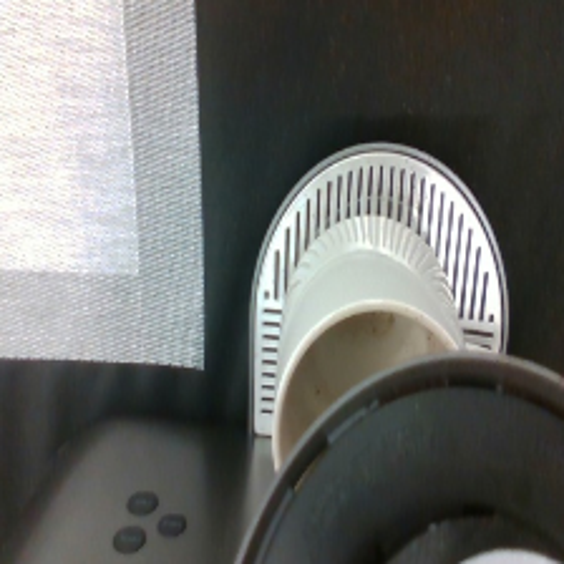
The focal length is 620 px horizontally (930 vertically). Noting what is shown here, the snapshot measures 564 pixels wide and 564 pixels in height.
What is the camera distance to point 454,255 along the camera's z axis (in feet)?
1.154

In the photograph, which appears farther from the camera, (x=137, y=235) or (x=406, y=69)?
(x=137, y=235)

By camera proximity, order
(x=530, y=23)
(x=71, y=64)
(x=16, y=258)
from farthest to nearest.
(x=16, y=258) > (x=71, y=64) > (x=530, y=23)

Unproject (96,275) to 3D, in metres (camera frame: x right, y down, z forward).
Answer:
(-0.124, -0.003, 0.398)

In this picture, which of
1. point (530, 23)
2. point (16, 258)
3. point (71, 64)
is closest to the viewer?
point (530, 23)

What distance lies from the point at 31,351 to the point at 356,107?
238mm

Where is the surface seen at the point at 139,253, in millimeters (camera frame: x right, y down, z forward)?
(-96, -13, 392)

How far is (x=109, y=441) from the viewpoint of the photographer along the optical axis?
38.2 cm

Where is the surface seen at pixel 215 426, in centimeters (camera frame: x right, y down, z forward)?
(-4.9, 6.2, 39.8)

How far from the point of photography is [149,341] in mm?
404

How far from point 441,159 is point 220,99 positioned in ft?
0.434

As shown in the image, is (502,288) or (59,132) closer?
(502,288)

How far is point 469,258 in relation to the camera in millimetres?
351

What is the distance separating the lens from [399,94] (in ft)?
1.168

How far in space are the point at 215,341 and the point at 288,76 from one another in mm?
122

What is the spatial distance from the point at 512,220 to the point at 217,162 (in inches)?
6.95

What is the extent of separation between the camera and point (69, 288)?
401 millimetres

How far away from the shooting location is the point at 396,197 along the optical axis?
1.134ft

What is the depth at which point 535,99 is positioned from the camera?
0.351 metres

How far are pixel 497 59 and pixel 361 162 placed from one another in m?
0.085

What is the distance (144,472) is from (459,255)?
199mm

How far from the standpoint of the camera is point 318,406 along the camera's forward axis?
0.365 metres

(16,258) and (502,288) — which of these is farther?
(16,258)
